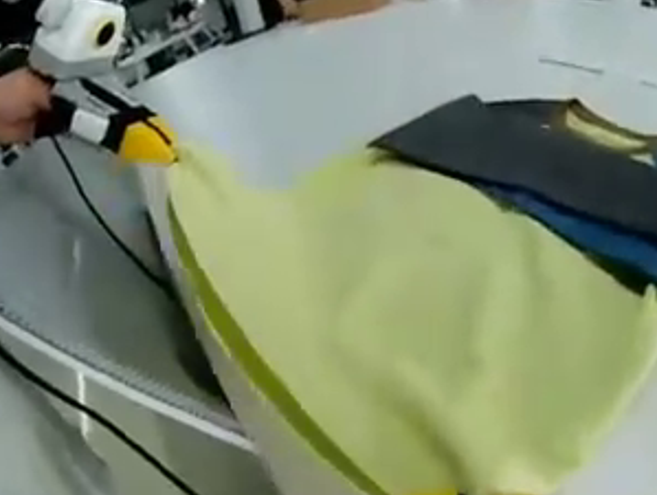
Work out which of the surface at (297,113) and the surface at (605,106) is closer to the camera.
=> the surface at (605,106)
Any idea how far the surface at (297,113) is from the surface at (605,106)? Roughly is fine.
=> approximately 0.40 m
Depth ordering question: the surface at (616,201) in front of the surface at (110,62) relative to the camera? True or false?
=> true
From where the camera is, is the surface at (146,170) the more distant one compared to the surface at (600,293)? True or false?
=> true
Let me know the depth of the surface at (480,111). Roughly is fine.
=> approximately 0.46 m
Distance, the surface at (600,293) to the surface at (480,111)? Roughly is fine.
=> approximately 0.29 m
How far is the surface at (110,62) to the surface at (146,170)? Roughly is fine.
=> approximately 0.33 m
